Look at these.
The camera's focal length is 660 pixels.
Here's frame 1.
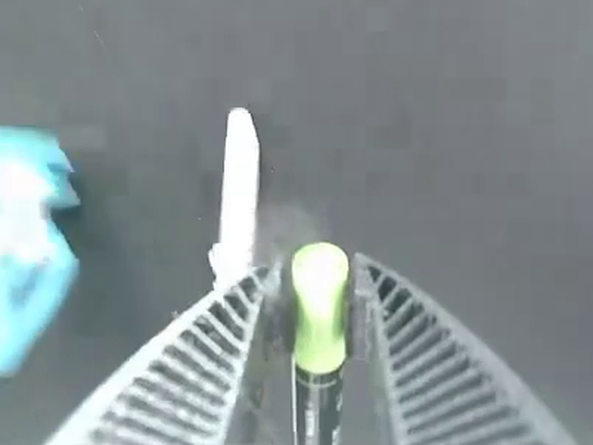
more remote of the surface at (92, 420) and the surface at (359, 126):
The surface at (359, 126)
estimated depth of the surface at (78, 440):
9.0 centimetres
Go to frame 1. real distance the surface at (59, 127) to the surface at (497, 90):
20.9 centimetres
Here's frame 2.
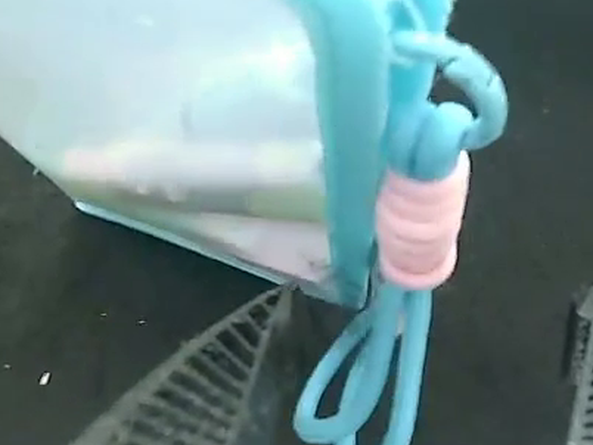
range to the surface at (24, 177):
27.2 centimetres
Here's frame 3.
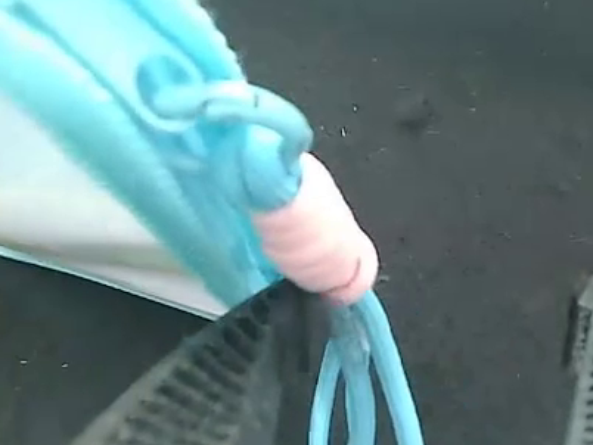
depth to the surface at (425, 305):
25.4 centimetres
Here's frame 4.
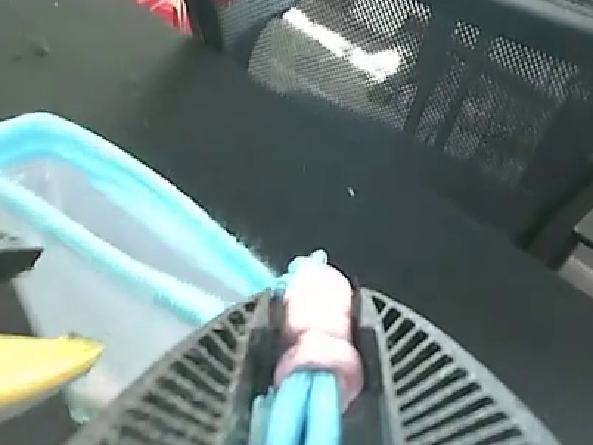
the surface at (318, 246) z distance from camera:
47.3 centimetres
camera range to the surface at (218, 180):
50.4 centimetres
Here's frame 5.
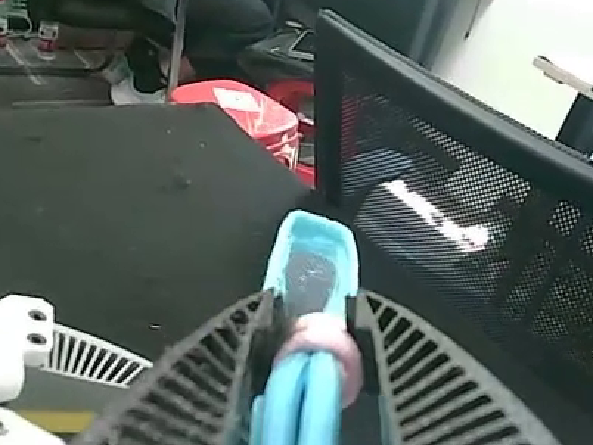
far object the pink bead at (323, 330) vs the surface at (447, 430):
The pink bead at (323, 330)
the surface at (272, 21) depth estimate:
202.1 centimetres
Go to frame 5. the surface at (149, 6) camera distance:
185.5 centimetres
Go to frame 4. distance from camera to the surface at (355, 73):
53.6 centimetres
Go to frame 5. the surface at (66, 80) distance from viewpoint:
211.8 centimetres
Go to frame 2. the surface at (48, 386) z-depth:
23.4 centimetres
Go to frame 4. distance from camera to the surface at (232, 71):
60.2 centimetres
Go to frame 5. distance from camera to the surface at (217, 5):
190.6 centimetres
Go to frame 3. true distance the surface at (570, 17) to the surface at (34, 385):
31.8 centimetres
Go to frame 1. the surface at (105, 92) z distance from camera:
32.3 centimetres
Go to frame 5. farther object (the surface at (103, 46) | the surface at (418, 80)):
The surface at (103, 46)
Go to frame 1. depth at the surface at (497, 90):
32.2 centimetres
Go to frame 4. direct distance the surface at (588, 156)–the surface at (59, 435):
38.5 centimetres
